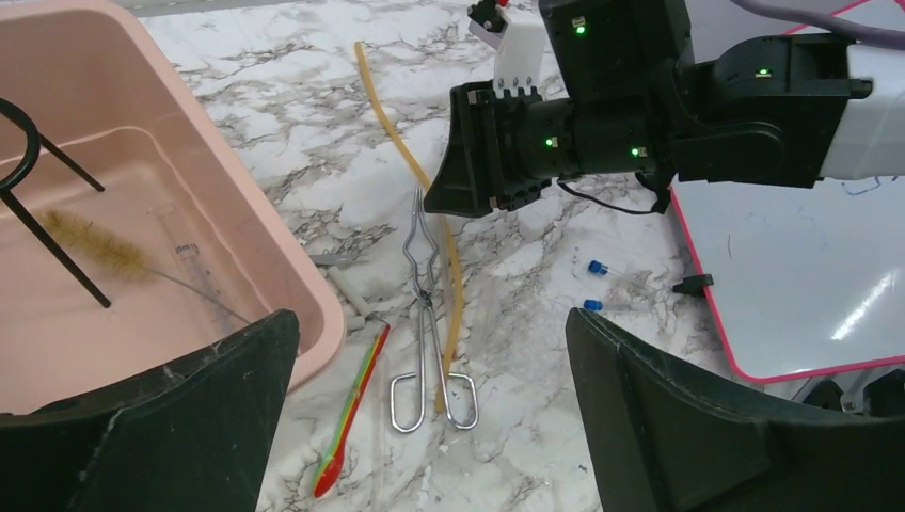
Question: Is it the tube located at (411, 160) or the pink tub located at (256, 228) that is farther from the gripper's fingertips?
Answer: the tube

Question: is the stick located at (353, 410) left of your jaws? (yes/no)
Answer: yes

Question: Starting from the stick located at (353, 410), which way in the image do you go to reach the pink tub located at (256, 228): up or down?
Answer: up

